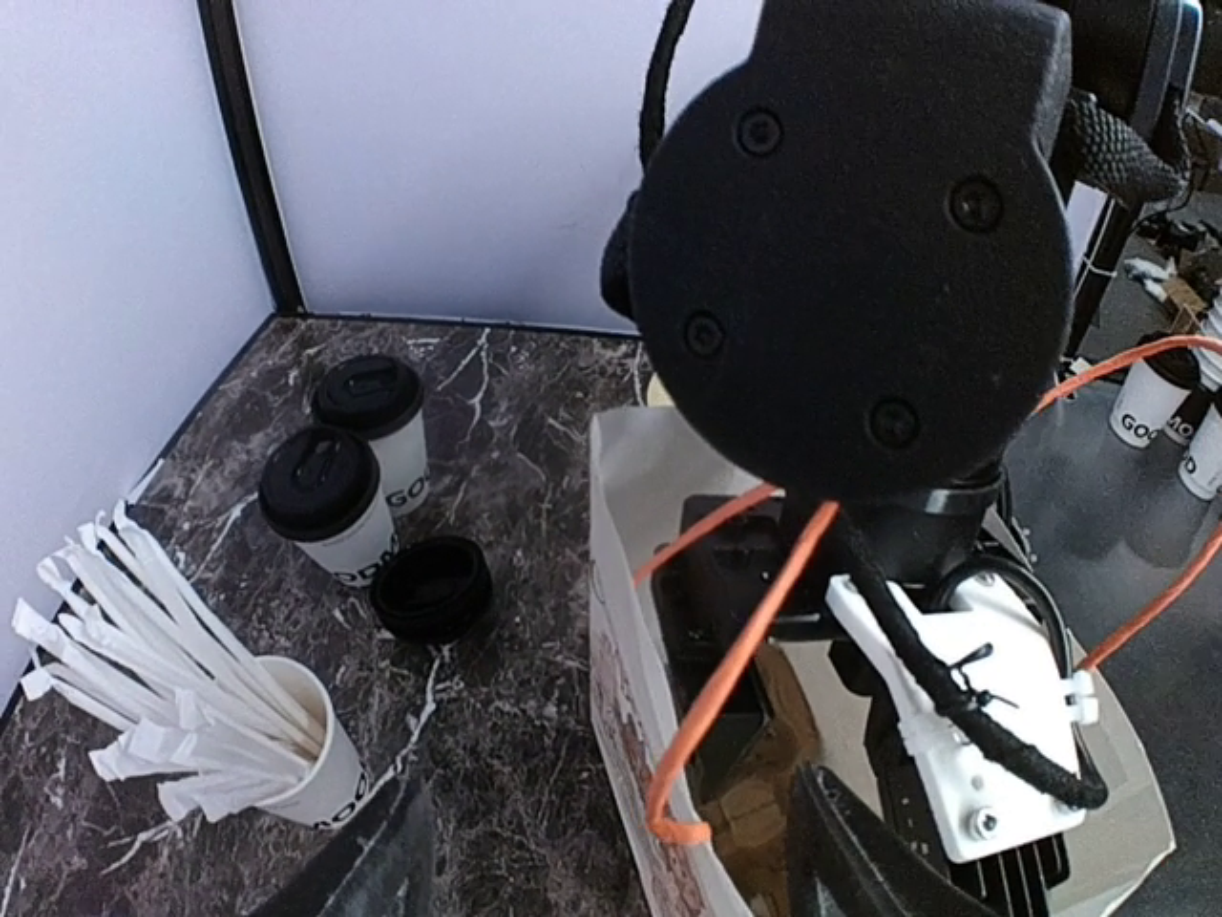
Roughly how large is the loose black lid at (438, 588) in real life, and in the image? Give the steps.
Real size ~ 8.6 cm
Endpoints: (378, 619), (486, 565)
Apparent size = sqrt((486 - 378)**2 + (619 - 565)**2) = 121 px
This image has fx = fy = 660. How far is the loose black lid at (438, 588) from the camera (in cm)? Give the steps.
Distance = focal length * real size / apparent size = 660 * 8.6 / 121 = 46.9 cm
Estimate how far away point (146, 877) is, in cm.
31.3
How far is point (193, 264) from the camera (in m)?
0.630
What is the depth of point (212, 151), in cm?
61.8
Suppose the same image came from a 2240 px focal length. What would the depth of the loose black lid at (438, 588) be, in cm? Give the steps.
Distance = focal length * real size / apparent size = 2240 * 8.6 / 121 = 159.2 cm
